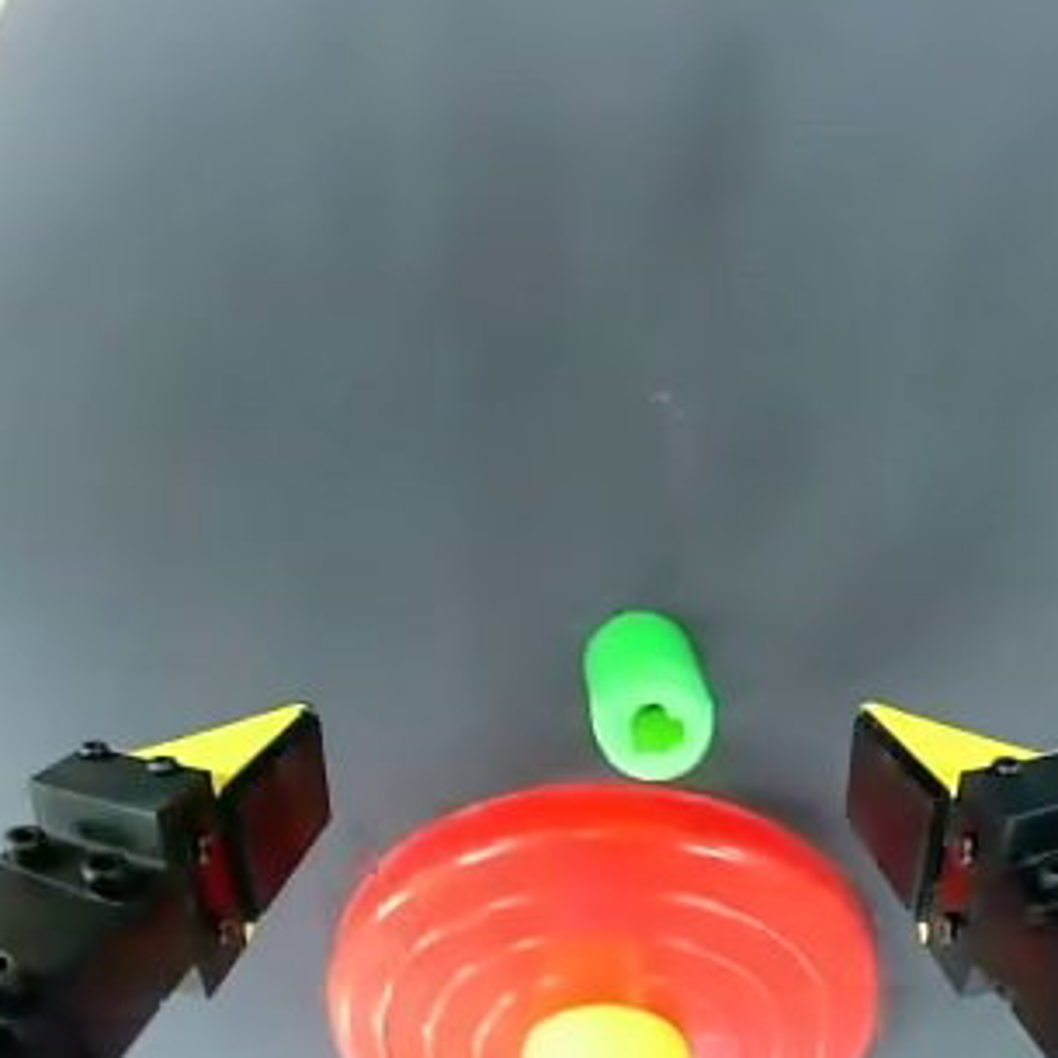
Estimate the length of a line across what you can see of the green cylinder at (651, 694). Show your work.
Actual size ≈ 2.2 cm
Endpoints: (592, 702), (705, 688)
Apparent size = sqrt((705 - 592)^2 + (702 - 688)^2) = 114 px
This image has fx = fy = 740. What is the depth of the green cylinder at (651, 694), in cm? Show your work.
Depth = focal length * actual size / apparent size = 740 * 2.2 / 114 = 14.3 cm
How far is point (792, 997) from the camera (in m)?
0.17
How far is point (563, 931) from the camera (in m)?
0.16
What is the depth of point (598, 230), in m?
0.19
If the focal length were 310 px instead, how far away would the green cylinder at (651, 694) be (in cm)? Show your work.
Depth = focal length * actual size / apparent size = 310 * 2.2 / 114 = 6.0 cm
